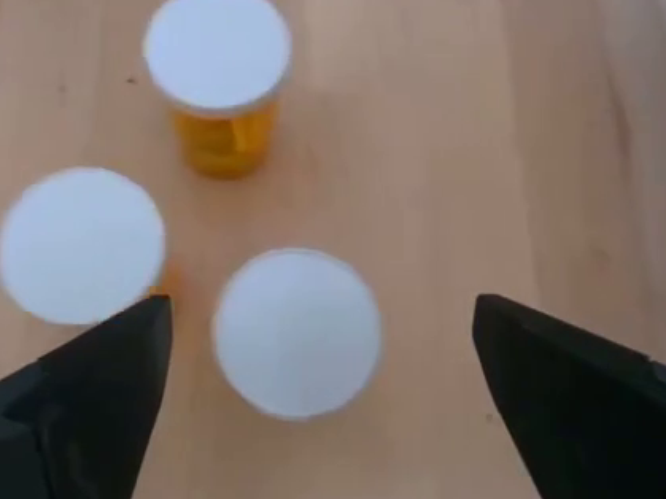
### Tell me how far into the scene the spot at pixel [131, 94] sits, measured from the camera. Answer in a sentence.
I'd estimate 22.2 centimetres.

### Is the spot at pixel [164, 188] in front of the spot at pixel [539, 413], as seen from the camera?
no

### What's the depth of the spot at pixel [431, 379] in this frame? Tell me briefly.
Roughly 20.8 centimetres.

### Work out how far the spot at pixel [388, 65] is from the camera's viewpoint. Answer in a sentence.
The spot at pixel [388, 65] sits about 24.6 centimetres away.

